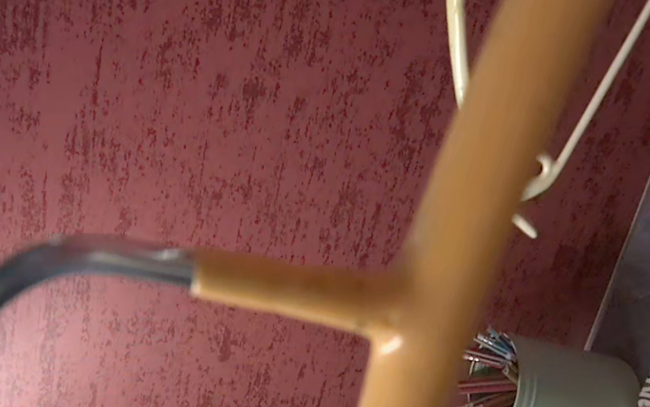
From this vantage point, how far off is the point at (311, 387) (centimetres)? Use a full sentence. The distance between the camera and the point at (311, 387) comes out to 68.0 centimetres.
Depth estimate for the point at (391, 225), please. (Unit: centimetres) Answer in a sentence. The distance from the camera to the point at (391, 225) is 66.4 centimetres.
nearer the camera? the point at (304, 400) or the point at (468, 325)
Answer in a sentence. In the depth comparison of the point at (304, 400) and the point at (468, 325), the closer one is the point at (468, 325).
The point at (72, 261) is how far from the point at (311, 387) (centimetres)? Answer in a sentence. The straight-line distance between the point at (311, 387) and the point at (72, 261) is 63.6 centimetres.
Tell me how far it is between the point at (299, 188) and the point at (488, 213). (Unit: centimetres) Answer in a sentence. The point at (488, 213) lies at a distance from the point at (299, 188) of about 58.6 centimetres.
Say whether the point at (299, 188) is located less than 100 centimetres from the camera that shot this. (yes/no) Yes
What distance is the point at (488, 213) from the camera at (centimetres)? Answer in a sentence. From the viewpoint of this photo, the point at (488, 213) is 5.6 centimetres away.
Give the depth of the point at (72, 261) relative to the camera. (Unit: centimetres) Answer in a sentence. Looking through the camera, the point at (72, 261) is about 8.3 centimetres away.
